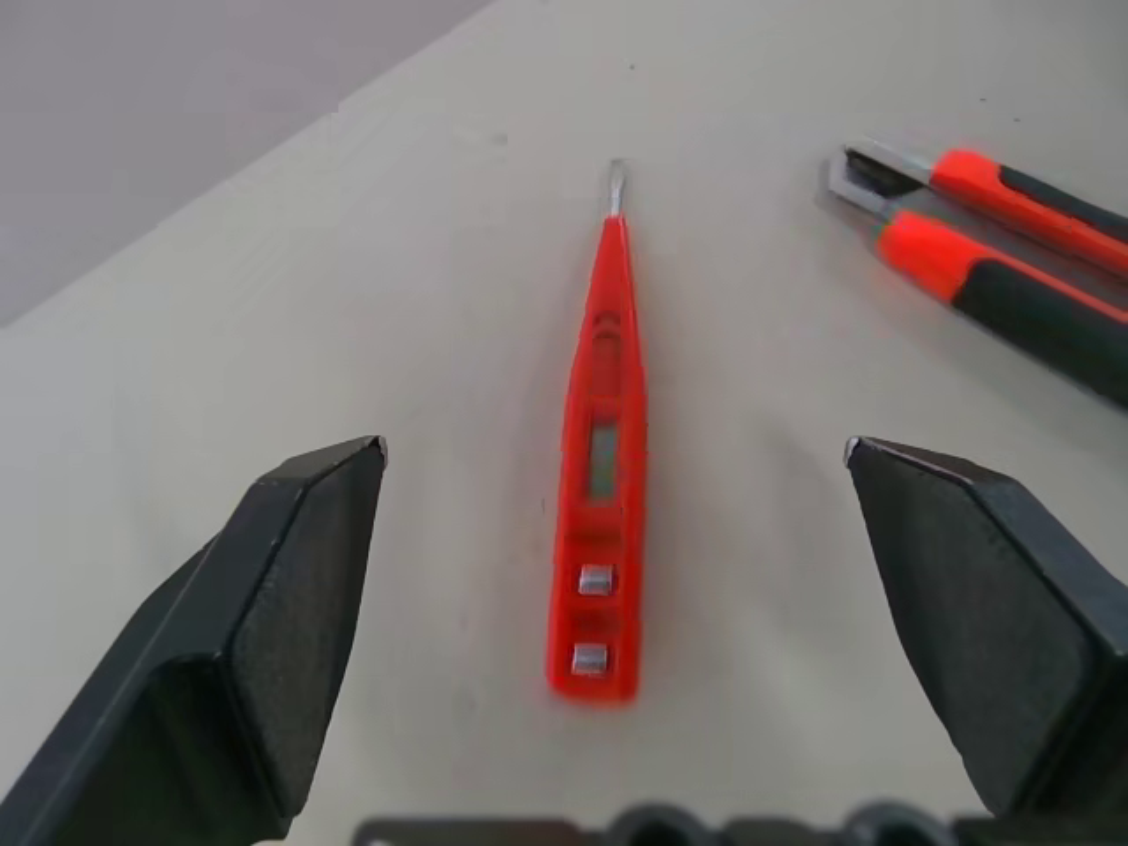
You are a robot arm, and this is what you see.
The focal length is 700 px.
The red screwdriver — depth? Report lengths in millimetres. No need to be exact. 134 millimeters
Could you tell me the width of the red screwdriver? Report lengths in millimetres. No need to be exact. 17 millimeters
